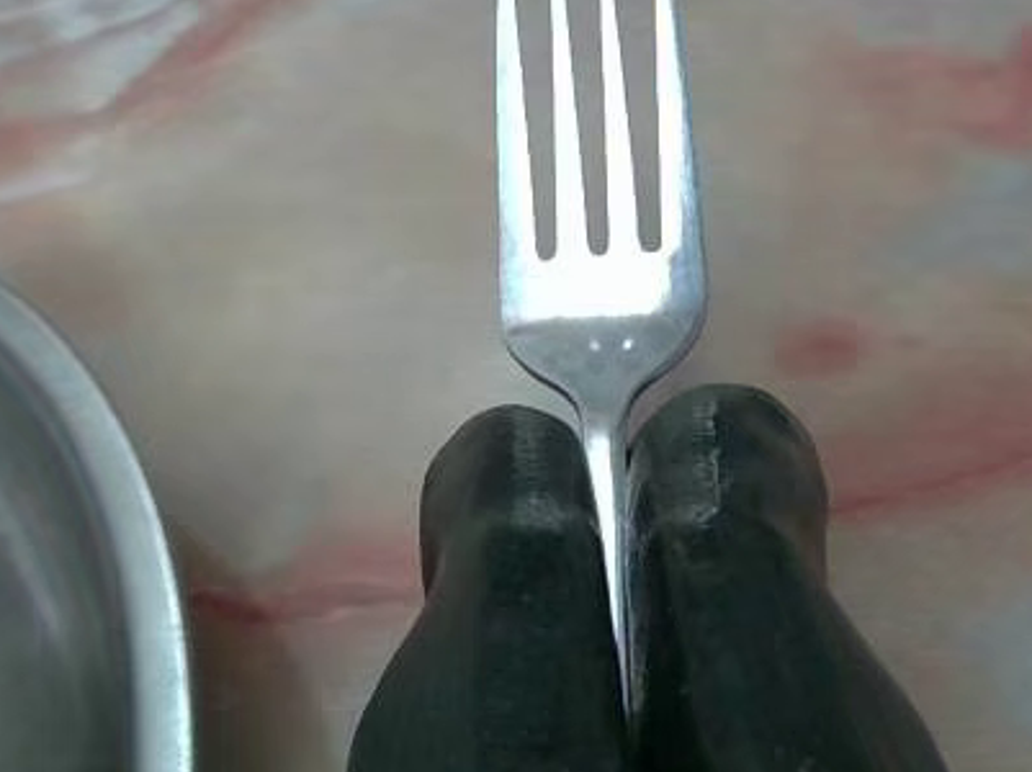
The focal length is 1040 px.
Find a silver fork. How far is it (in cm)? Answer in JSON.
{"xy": [598, 325], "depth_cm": 12.0}
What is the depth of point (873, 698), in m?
0.065
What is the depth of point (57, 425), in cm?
11.0
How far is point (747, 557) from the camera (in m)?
0.075
